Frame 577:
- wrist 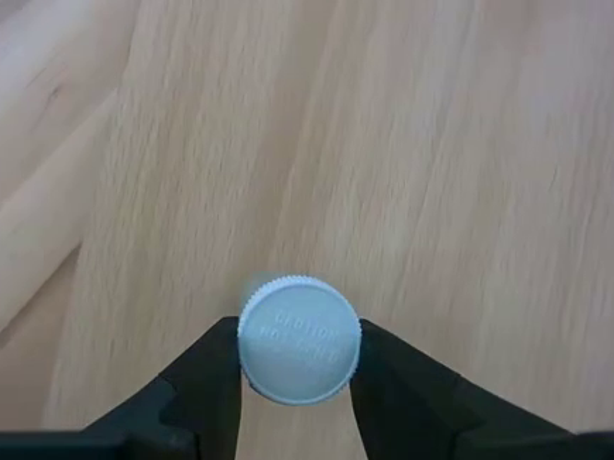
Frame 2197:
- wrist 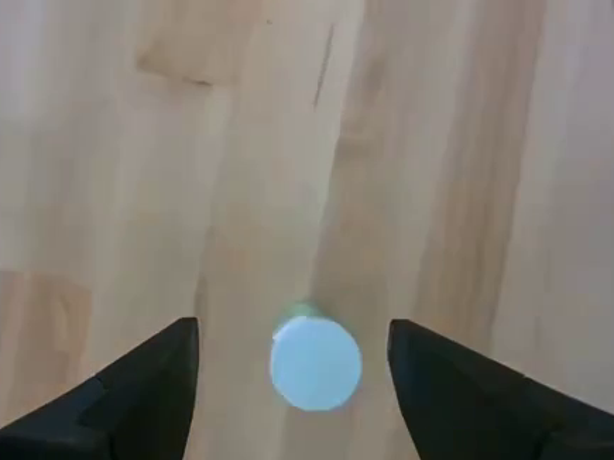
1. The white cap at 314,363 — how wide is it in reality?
2.8 cm
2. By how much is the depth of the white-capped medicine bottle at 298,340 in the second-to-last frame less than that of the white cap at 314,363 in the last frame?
3.6 cm
